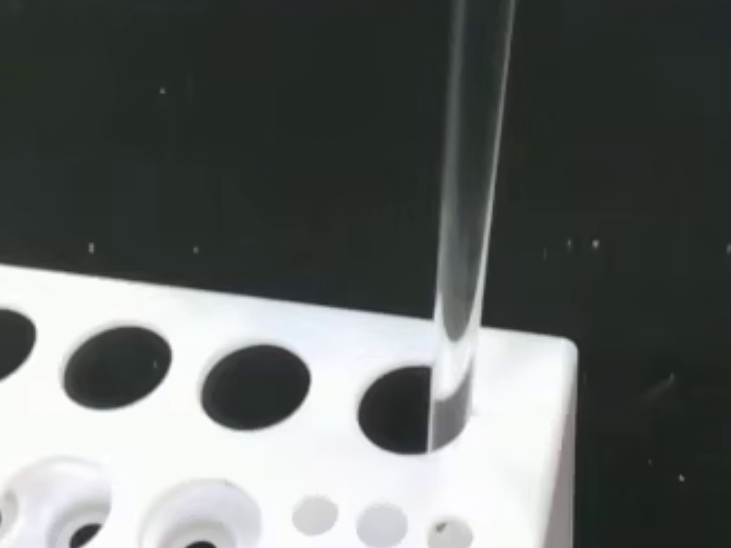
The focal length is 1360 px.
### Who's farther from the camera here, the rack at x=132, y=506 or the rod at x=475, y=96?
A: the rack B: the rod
A

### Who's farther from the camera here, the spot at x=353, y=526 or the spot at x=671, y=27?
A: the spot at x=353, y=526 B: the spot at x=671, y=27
B

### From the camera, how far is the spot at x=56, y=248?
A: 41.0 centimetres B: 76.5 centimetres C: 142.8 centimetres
A

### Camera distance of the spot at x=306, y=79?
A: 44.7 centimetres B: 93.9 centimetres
A

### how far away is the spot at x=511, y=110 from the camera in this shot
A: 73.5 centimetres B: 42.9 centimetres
B

